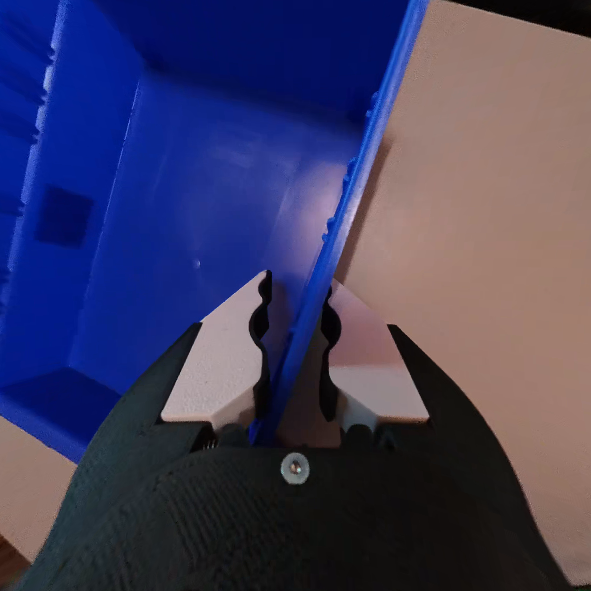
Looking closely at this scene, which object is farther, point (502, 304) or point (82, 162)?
point (82, 162)

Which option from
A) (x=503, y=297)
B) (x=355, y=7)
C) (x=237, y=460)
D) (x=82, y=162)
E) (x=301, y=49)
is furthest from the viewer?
(x=82, y=162)

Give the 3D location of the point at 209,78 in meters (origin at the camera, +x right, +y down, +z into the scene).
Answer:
(-0.061, -0.156, 0.177)

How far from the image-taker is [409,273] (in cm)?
16.2

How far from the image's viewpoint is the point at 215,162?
18.2cm

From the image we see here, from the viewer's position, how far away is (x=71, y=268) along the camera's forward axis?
0.642ft

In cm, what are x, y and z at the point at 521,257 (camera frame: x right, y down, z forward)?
(13.4, -2.3, 14.7)

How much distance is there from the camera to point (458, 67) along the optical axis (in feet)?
0.487

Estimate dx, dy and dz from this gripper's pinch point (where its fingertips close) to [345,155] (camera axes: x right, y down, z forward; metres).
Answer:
(0.033, -0.078, 0.010)

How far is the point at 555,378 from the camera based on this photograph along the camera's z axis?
147mm

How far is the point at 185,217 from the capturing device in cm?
19.0

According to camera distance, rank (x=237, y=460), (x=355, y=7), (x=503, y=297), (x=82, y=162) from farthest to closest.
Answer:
(x=82, y=162)
(x=503, y=297)
(x=355, y=7)
(x=237, y=460)

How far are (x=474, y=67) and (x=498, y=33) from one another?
0.020 meters

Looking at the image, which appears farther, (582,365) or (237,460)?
(582,365)

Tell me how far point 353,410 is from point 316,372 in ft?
0.376

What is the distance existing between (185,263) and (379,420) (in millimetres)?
178

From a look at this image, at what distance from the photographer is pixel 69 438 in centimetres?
16.5

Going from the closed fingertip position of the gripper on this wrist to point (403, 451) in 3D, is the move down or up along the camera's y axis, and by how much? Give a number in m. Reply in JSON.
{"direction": "down", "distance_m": 0.050}

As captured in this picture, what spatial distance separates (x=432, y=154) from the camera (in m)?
0.155

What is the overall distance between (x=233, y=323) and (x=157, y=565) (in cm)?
6.3

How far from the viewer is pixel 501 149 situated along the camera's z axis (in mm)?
146

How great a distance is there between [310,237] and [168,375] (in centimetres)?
12.7

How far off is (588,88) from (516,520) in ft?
0.702

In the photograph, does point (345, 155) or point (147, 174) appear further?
point (147, 174)

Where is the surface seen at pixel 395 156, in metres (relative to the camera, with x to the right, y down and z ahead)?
(0.064, -0.089, 0.160)

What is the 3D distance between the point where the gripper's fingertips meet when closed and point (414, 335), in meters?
0.089

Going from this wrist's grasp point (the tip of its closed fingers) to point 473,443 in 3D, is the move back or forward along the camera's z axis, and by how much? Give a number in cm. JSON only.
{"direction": "back", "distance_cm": 9.5}
